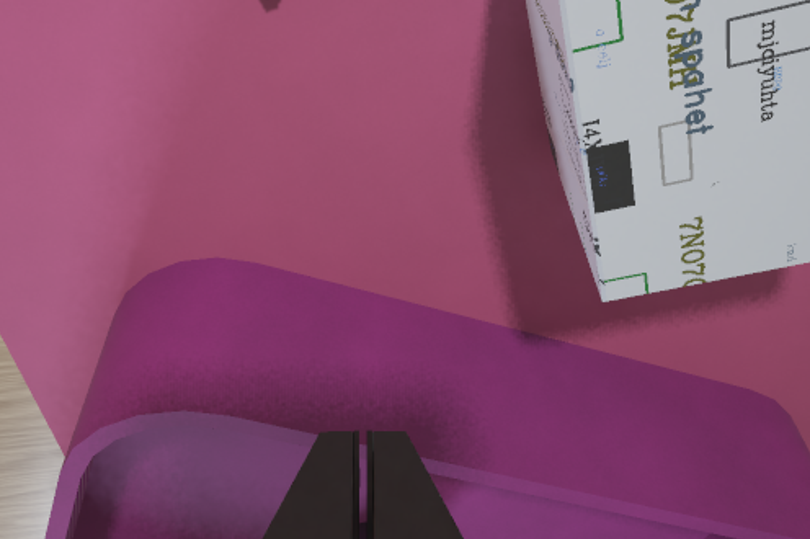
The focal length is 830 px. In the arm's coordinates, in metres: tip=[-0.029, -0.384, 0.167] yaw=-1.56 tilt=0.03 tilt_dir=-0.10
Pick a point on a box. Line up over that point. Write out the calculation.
Box: at (774, 31)
Going straight down, the gripper lands at: (362, 37)
Offset right in the image: about 0.065 m
Offset up in the image: about 0.028 m
Image right, in the arm's axes = (cos(yaw), sin(yaw)) = (cos(-1.56), sin(-1.56)) = (0.011, -1.000)
Image up, in the arm's axes = (-sin(yaw), cos(yaw)) = (1.000, 0.011)
Move = offset right * image right + offset up * image up = 0.065 * (0.011, -1.000) + 0.028 * (1.000, 0.011) = (0.029, -0.065) m
Target = tip + move = (-0.029, -0.384) + (0.029, -0.065) = (0.000, -0.449) m
Length of the move = sqrt(0.029^2 + (-0.065)^2) = 0.071 m
Lined up before the move (within 0.02 m)? 0.071 >= 0.02, so no
